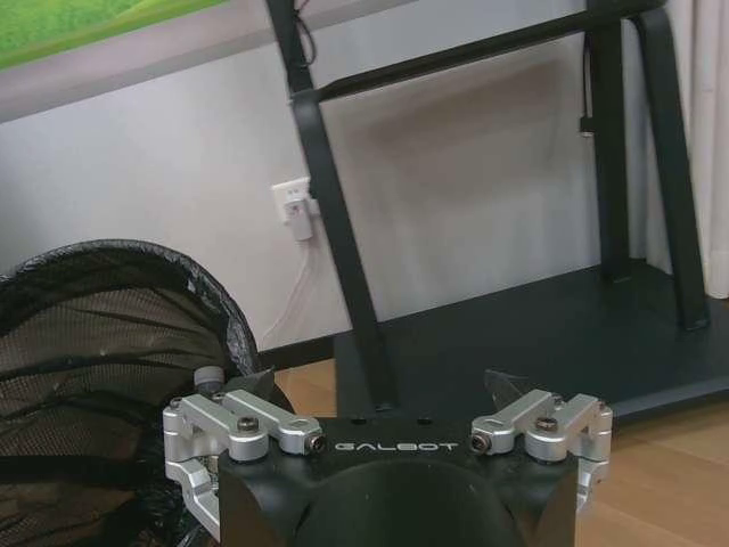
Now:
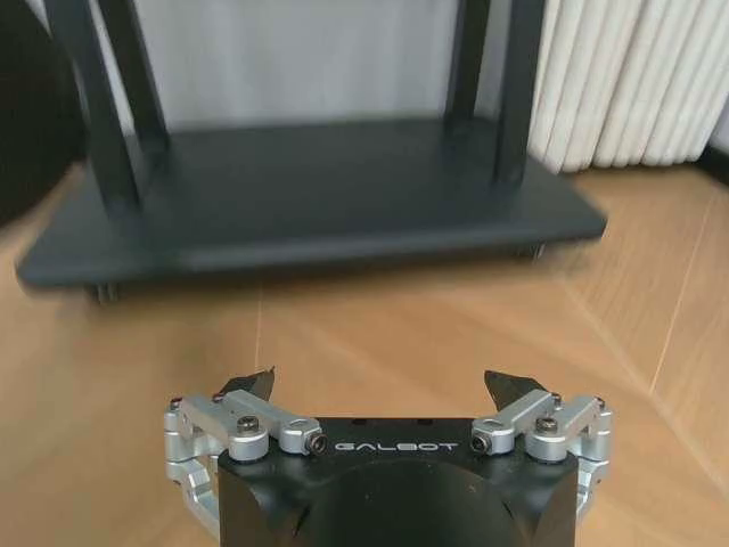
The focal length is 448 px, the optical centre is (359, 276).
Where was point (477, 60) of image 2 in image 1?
[625, 226]
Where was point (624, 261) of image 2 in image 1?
out of view
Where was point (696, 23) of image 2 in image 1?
out of view
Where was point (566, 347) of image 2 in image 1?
out of view
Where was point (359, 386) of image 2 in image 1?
out of view
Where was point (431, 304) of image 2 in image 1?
[671, 454]
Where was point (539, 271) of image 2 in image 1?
out of view
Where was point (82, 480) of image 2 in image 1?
out of view
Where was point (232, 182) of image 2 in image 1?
[458, 369]
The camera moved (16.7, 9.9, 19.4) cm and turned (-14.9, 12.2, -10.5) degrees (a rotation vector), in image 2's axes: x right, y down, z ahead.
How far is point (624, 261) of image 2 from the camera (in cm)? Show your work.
Match in image 1: out of view, so can't triangulate
Depth by eye ≈ 63.3 cm
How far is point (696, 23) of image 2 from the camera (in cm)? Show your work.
Match in image 1: out of view, so can't triangulate
Depth by eye ≈ 69.2 cm
